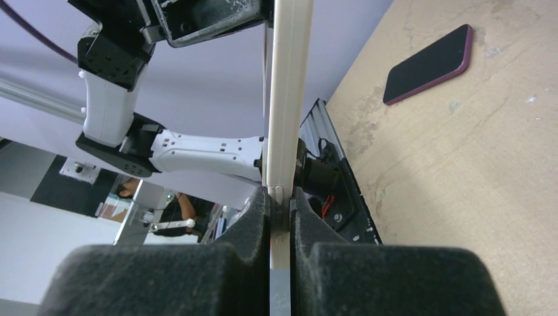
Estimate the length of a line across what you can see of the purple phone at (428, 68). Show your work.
Actual size: about 14.5 cm
Opposite edges: (382, 97), (472, 43)
Size in pixels = sqrt((472 - 382)^2 + (97 - 43)^2) = 105 px
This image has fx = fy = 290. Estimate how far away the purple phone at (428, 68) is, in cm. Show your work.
Distance = focal length * actual size / size in pixels = 290 * 14.5 / 105 = 40.0 cm
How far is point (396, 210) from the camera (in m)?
0.37
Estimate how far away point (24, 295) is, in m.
2.35
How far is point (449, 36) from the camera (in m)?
0.38
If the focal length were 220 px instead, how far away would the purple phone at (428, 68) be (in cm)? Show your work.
Distance = focal length * actual size / size in pixels = 220 * 14.5 / 105 = 30.4 cm
